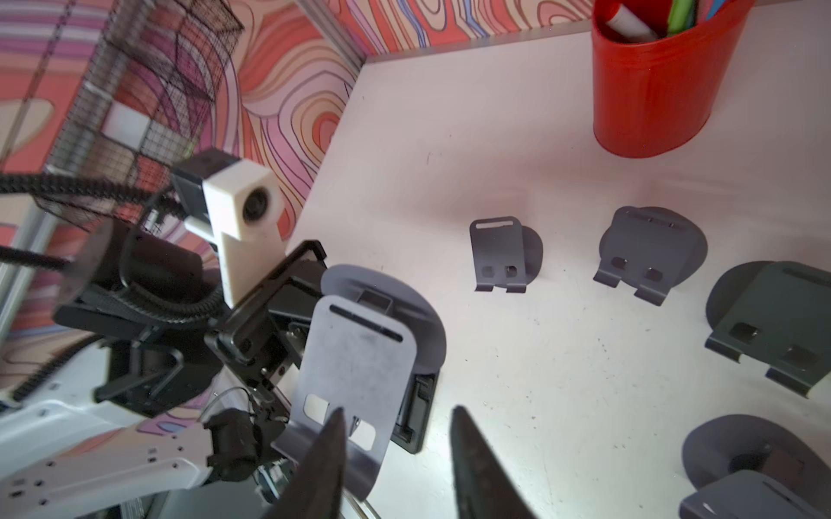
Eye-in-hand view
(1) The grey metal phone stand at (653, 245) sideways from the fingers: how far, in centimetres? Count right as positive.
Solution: 22.4
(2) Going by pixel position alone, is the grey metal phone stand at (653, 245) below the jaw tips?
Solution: no
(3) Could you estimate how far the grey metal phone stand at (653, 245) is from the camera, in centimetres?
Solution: 26.0
